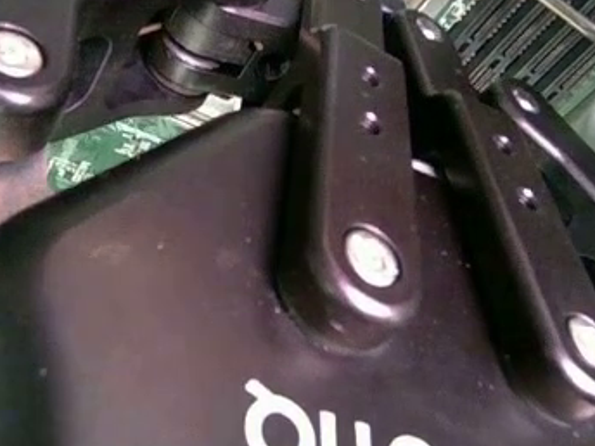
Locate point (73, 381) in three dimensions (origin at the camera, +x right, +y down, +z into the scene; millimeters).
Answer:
(-16, 11, 50)

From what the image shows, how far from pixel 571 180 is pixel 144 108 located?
6.5 cm

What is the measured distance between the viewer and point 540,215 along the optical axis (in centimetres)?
8.2

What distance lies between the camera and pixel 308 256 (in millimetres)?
62

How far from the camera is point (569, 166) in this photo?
103mm

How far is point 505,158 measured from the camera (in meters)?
0.088

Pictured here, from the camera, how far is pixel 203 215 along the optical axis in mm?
66

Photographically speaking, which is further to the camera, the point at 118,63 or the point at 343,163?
the point at 118,63

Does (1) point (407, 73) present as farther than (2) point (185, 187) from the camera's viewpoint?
Yes

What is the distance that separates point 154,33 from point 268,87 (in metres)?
0.020

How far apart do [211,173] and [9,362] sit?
2.8 cm

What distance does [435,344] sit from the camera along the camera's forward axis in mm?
69

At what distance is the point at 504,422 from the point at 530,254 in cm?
1.8

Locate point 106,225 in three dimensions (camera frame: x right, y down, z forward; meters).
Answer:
(-0.017, 0.000, 0.060)

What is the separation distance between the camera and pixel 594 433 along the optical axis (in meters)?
0.071

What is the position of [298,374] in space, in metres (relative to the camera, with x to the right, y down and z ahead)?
(0.000, 0.013, 0.059)

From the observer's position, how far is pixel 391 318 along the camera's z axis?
0.202 feet

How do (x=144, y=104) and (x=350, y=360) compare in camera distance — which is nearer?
(x=350, y=360)

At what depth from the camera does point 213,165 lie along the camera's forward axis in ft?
0.233

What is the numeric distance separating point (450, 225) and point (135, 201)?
0.130 ft

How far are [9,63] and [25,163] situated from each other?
11mm
